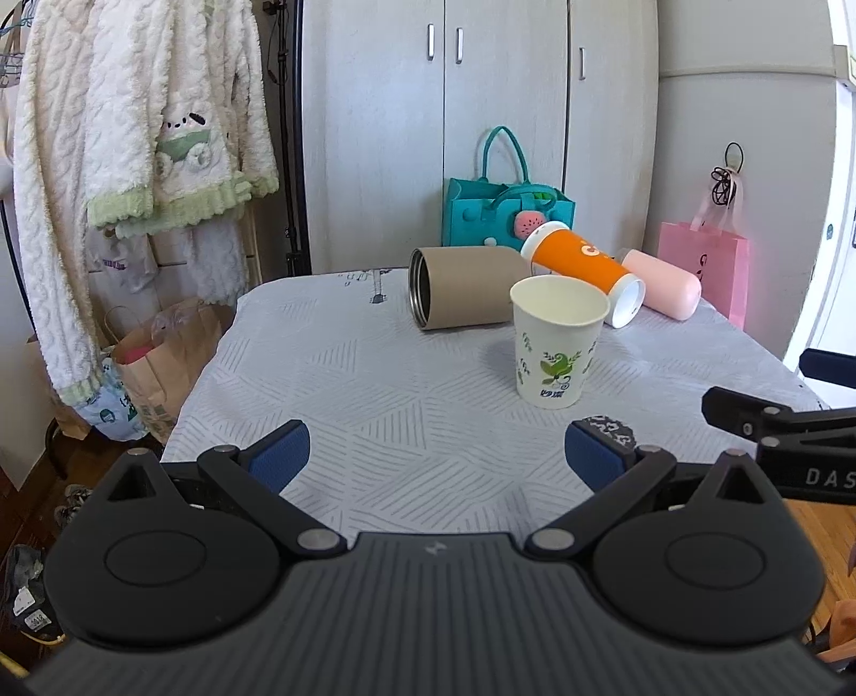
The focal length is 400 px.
So how long's the white paper cup at (560, 312)?
9.7 centimetres

ok so the white paper cup at (560, 312) and the teal tote bag, which one is further away from the camera in this shot
The teal tote bag

distance from camera to the orange cup at (554, 247)?
43.0 centimetres

